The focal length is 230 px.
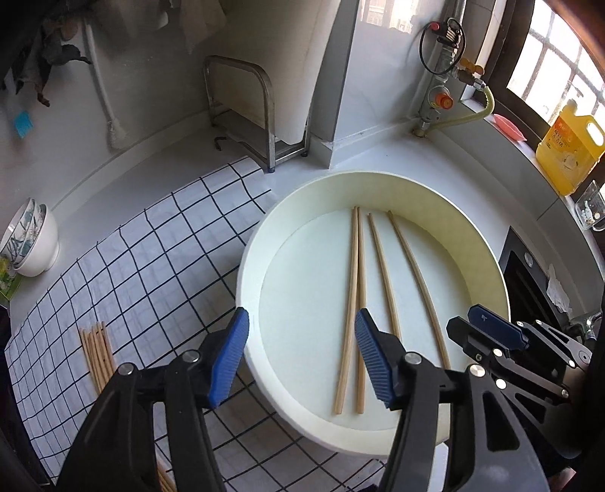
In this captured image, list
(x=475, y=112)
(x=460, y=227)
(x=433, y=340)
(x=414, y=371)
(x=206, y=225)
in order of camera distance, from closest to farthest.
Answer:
(x=414, y=371), (x=433, y=340), (x=460, y=227), (x=206, y=225), (x=475, y=112)

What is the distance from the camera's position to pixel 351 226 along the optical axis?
0.903 ft

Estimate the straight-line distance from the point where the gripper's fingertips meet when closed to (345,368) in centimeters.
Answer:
10.6

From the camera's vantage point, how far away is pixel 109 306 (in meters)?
0.222

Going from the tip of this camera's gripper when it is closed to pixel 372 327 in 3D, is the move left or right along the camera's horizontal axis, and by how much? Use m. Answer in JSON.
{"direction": "right", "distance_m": 0.032}

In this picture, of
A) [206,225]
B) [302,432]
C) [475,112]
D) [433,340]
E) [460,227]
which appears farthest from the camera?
[475,112]

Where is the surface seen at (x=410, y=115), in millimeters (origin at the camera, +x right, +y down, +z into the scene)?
(251, -321, 427)

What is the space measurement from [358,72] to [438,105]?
22.8cm

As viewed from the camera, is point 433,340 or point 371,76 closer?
point 433,340

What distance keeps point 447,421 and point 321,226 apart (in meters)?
0.257

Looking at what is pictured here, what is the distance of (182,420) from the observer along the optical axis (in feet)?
0.149

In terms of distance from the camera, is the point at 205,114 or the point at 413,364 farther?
the point at 205,114

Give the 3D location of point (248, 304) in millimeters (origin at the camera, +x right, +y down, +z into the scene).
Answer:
(-43, 41, 184)

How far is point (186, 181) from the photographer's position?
0.333 meters

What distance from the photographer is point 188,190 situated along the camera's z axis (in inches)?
11.12

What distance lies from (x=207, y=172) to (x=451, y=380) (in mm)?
396

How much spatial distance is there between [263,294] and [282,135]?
0.201 metres

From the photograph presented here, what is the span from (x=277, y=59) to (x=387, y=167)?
26.7cm

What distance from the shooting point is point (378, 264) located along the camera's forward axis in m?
0.253

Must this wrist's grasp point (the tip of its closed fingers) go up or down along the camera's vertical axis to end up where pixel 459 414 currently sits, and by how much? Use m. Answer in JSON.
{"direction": "down", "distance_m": 0.019}

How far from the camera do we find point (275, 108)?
0.806 feet

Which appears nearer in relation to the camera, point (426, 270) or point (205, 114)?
point (426, 270)

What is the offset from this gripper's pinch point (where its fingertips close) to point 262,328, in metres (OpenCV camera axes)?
(-0.037, 0.036, 0.081)

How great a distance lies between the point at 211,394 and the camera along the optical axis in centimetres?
6.0

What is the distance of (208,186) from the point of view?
288 mm

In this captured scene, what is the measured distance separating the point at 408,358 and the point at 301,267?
0.588 feet

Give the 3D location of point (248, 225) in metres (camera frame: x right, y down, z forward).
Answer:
(-0.069, -0.037, 0.294)
